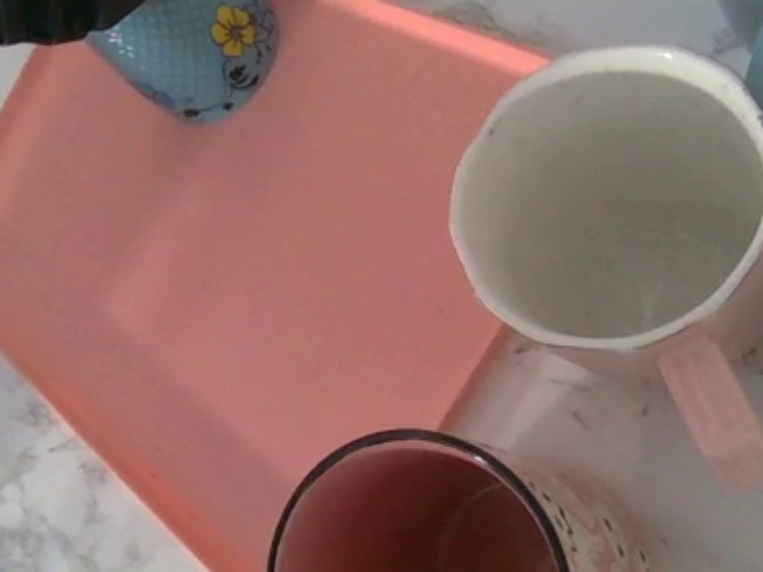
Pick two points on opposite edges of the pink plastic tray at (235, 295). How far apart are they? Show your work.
Real size ~ 28.5 cm
Edge pixels: (66, 417), (443, 23)
Apparent size = sqrt((443 - 66)**2 + (417 - 23)**2) = 545 px
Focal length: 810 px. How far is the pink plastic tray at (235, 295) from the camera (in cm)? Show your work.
Depth = focal length * real size / apparent size = 810 * 28.5 / 545 = 42.4 cm
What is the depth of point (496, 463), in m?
0.204
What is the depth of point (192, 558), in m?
0.393
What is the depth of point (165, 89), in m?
0.417
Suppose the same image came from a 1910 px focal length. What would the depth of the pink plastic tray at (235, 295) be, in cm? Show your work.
Depth = focal length * real size / apparent size = 1910 * 28.5 / 545 = 99.9 cm
